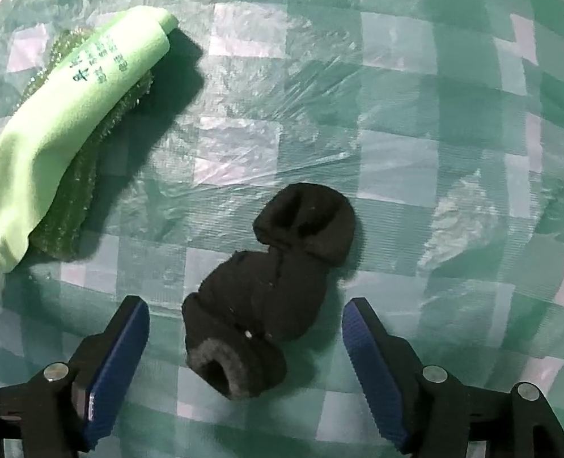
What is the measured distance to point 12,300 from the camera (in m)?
0.158

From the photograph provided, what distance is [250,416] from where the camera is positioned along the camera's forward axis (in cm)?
15.1

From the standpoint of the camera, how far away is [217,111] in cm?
14.5

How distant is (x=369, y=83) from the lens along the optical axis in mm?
139

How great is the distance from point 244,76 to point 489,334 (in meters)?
0.163

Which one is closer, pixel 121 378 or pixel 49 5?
pixel 121 378

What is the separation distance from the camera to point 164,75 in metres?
0.145

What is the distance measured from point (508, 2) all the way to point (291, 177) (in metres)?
0.157

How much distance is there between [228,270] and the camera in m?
0.130

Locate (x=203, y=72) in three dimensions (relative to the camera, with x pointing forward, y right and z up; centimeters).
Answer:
(14.4, -3.4, 7.1)

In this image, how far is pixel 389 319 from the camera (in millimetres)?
144

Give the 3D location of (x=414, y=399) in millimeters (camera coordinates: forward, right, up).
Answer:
(71, 31, -39)

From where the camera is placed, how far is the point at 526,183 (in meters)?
0.134

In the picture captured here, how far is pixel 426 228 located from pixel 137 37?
5.61 inches

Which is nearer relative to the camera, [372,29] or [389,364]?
[389,364]

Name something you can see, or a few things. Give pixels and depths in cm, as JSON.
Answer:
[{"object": "rolled black sock", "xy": [264, 296], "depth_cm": 12.5}]

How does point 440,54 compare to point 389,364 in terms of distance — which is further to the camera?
point 440,54

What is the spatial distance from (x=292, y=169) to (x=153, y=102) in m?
0.071
